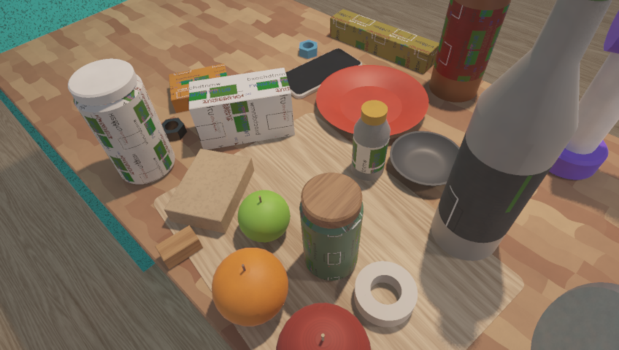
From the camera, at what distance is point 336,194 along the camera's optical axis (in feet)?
1.140

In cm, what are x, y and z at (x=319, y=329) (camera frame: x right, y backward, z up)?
(0.8, -31.4, -12.7)

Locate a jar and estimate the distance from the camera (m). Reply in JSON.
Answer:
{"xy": [331, 224], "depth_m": 0.335}

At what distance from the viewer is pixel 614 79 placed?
0.406m

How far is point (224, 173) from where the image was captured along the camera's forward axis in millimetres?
491

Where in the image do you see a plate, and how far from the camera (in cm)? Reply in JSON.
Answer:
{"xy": [370, 85], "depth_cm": 63.2}

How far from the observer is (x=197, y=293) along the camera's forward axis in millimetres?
420

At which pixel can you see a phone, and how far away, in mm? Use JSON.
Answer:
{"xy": [317, 71], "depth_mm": 657}

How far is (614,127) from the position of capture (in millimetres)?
1779

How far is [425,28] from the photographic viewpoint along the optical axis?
7.814 ft

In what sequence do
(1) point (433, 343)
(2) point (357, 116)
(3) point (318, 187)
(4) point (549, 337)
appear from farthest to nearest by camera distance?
(2) point (357, 116)
(1) point (433, 343)
(3) point (318, 187)
(4) point (549, 337)

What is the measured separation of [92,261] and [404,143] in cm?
135.1

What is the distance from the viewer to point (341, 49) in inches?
28.07

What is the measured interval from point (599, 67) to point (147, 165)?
2.434 metres

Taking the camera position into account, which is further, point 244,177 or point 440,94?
point 440,94

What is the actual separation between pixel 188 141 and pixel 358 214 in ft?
1.080

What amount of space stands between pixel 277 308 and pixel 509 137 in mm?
250

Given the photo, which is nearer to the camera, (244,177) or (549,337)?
(549,337)

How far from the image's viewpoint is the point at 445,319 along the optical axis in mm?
391

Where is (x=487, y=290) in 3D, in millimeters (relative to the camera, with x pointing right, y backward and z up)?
(189, -409, -123)
